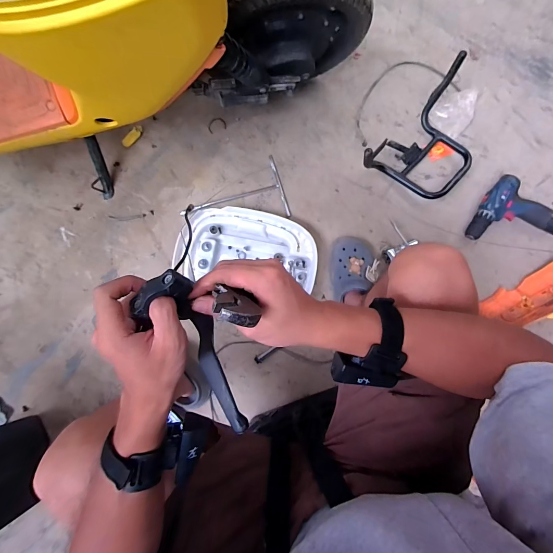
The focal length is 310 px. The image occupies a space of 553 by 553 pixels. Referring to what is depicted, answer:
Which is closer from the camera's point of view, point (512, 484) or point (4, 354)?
point (512, 484)

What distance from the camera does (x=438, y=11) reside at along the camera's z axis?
0.876m

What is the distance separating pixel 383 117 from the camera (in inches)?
33.27

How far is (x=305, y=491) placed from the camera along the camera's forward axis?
420 millimetres

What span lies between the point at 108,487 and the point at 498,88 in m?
1.181

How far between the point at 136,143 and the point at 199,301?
0.759 m

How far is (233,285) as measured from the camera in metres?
0.280

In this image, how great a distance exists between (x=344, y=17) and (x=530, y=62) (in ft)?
1.968

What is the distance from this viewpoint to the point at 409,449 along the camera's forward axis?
37.7 cm

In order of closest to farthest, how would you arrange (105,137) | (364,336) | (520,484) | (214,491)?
(520,484)
(364,336)
(214,491)
(105,137)

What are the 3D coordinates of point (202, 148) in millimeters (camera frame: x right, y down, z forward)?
(-204, -355, 859)

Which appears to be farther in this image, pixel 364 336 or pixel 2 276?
pixel 2 276

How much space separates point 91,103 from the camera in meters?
0.605

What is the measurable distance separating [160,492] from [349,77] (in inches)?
39.36

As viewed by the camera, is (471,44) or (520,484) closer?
(520,484)

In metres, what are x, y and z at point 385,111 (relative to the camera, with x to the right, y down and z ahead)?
(0.297, -0.450, 0.845)

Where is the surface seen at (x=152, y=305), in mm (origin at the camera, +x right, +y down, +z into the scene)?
(-103, 24, 259)

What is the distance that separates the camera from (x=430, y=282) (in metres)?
0.343

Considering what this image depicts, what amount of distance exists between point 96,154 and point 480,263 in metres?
1.009

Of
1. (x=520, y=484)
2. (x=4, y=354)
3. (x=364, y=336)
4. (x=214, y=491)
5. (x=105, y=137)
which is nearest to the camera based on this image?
(x=520, y=484)

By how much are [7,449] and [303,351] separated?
62.8 centimetres

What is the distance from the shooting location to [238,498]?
1.382 ft

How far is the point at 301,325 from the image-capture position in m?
0.295
